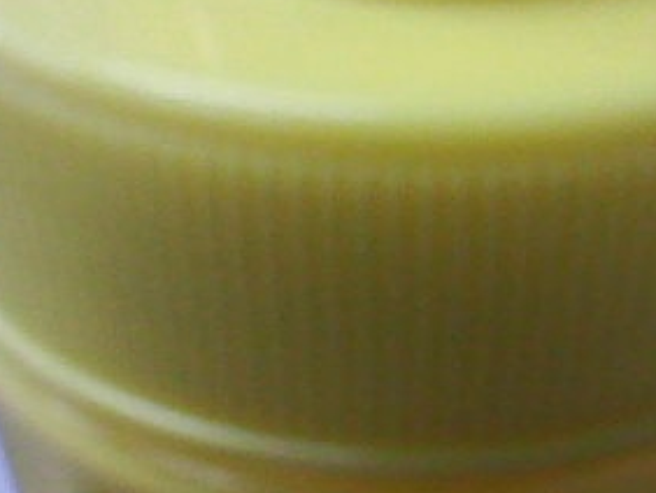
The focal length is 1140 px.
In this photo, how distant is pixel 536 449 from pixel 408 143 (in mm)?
20

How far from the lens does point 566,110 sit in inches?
2.07

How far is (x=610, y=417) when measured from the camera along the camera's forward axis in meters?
0.062

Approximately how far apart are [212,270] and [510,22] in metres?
0.019

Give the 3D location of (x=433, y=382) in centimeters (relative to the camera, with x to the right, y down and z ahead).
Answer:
(0.5, 0.7, 5.7)

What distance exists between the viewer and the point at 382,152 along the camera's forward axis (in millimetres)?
50

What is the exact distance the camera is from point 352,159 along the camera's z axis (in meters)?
0.051

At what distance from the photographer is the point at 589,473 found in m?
0.063

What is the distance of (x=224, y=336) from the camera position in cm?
5.7

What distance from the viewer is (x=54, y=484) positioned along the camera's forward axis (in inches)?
2.81

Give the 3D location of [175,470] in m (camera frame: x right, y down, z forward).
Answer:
(-0.008, 0.012, 0.063)

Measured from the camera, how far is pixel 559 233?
5.3 centimetres

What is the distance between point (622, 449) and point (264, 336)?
0.074 ft

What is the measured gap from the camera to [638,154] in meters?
0.054

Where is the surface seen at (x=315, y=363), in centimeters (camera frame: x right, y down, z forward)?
(-0.1, 0.6, 5.6)
